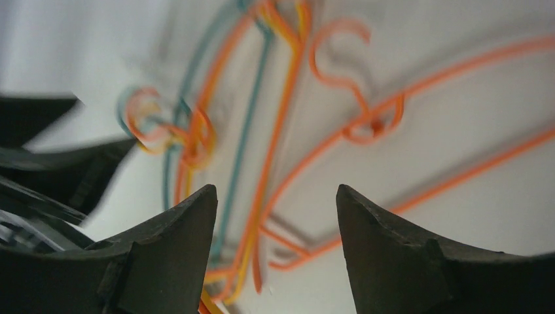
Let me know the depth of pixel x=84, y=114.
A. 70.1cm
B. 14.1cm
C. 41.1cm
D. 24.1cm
C.
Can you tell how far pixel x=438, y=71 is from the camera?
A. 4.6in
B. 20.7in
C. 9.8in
C.
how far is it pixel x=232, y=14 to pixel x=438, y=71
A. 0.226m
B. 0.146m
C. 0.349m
A.
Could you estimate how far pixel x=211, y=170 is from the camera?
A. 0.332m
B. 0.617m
A.
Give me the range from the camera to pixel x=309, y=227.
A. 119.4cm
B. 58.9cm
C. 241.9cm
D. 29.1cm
D.
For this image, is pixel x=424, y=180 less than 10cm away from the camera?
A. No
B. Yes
A.
